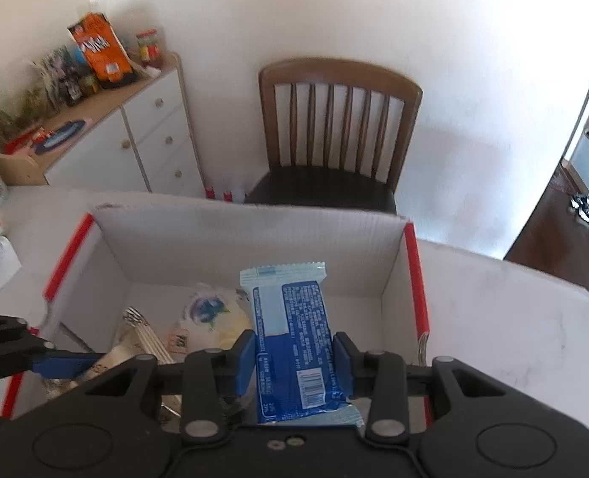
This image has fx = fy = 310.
Input: If I'm looking through this camera, how far away is the blueberry-print packet at pixel x=208, y=310, in centimeters? Digits only.
Output: 24.0
Input: Report the depth value at the blue snack wrapper at pixel x=295, y=327. Measure in centimeters. Digits only.
Output: 14.5
Input: Taking the spot at pixel x=392, y=347 as the closer one, how much farther is the wooden chair at pixel x=336, y=128, in centimeters? Digits only.
Output: 68.5
Input: What's the length of the vector from the white drawer cabinet at pixel x=134, y=145 to the wooden chair at pixel x=336, y=128, in centimeters? Digits only.
Output: 58.9
Input: which one is more distant the spot at pixel x=487, y=280 or the white drawer cabinet at pixel x=134, y=145
Output: white drawer cabinet at pixel x=134, y=145
Input: Report the point-to-point distance between the blueberry-print packet at pixel x=208, y=310 and the spot at pixel x=321, y=179. Measure in centimeters. Digits only.
Output: 77.1
